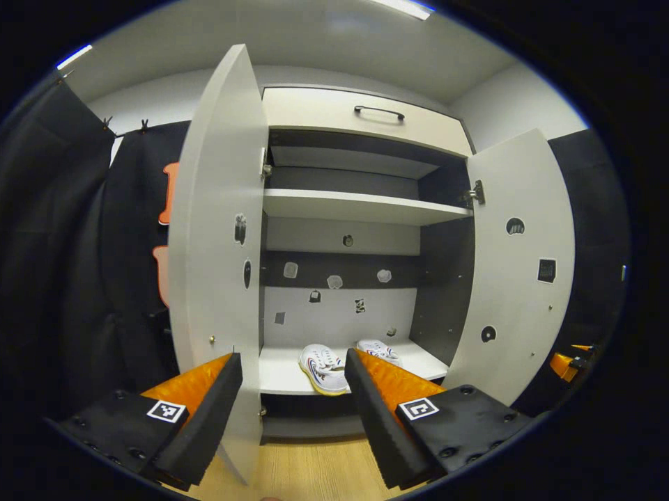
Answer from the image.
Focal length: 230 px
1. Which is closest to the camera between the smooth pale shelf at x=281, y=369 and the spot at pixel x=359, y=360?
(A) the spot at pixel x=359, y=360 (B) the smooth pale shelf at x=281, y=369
(A)
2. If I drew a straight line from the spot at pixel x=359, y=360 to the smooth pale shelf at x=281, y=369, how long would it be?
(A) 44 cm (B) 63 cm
(A)
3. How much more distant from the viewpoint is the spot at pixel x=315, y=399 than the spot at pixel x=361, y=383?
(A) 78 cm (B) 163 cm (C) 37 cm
(C)
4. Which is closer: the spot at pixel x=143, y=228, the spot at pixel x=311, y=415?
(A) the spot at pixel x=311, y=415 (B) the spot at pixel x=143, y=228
(A)
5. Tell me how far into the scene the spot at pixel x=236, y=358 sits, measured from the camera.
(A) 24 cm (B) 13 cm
(B)
